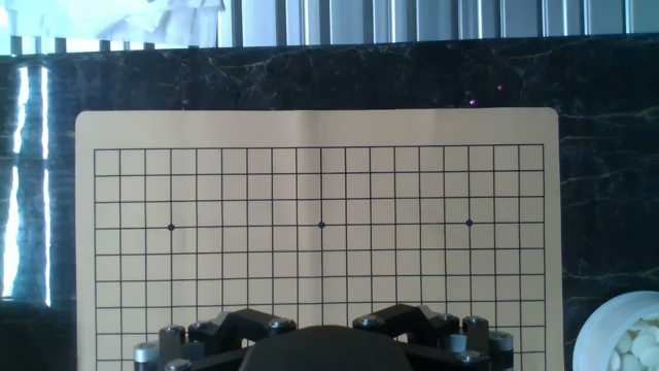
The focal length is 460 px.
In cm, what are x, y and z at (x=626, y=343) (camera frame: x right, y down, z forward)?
(25.0, 13.8, 39.5)

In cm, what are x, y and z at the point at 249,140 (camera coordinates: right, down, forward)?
(-7.6, -3.7, 42.4)

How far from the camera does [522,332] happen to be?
0.428 meters

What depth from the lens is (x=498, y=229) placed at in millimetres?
428

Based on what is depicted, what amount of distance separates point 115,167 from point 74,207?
0.051 meters

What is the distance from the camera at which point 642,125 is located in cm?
43.1

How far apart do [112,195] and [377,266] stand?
0.248 m

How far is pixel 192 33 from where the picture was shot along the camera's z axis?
425 millimetres

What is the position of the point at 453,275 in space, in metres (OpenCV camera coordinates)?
(0.111, 0.086, 0.427)

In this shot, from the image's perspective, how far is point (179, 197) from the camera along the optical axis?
423 millimetres

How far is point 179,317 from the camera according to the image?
42.2 cm

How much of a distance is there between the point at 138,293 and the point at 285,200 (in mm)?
156

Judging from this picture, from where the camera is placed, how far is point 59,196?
0.421 metres

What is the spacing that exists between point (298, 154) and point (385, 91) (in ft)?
0.325

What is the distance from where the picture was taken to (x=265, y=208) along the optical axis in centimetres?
42.4

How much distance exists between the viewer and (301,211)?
1.393 feet

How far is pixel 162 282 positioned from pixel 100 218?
8.0 cm

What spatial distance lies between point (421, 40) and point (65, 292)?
1.297 feet
